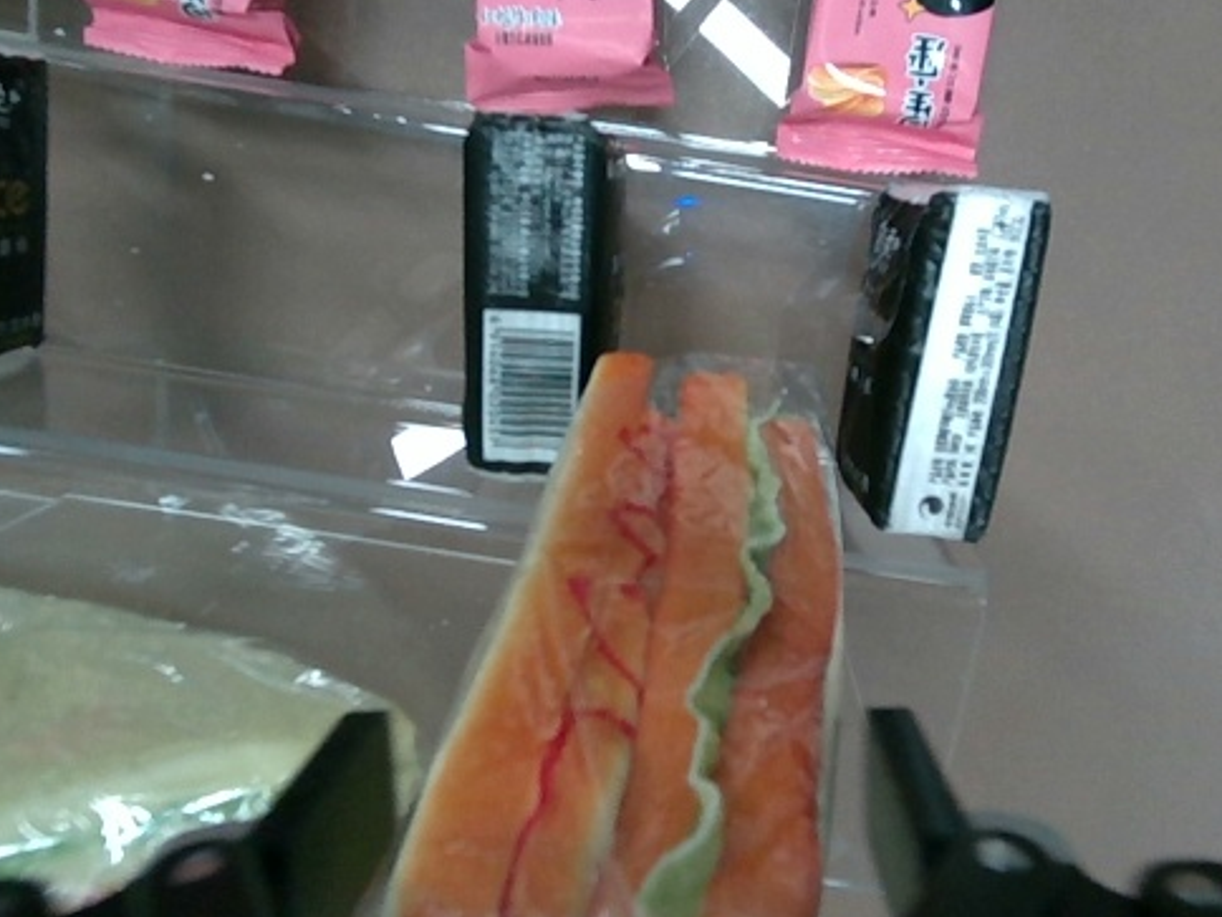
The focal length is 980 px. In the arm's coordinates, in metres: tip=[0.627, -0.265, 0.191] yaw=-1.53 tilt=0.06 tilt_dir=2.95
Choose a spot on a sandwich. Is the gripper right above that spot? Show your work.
Sandwich: at (637, 728)
Where the gripper would land: (636, 732)
Offset right in the image ~ 0.003 m
Offset up in the image ~ 0.016 m
Image right, in the arm's axes = (cos(yaw), sin(yaw)) = (cos(-1.53), sin(-1.53)) = (0.041, -0.999)
Image up, in the arm's axes = (-sin(yaw), cos(yaw)) = (0.999, 0.041)
Move = offset right * image right + offset up * image up = 0.003 * (0.041, -0.999) + 0.016 * (0.999, 0.041) = (0.016, -0.002) m
Target = tip + move = (0.627, -0.265) + (0.016, -0.002) = (0.643, -0.267) m
Length of the move = sqrt(0.016**2 + (-0.002)**2) = 0.016 m
Lined up (within 0.02 m)? 0.016 < 0.02, so yes
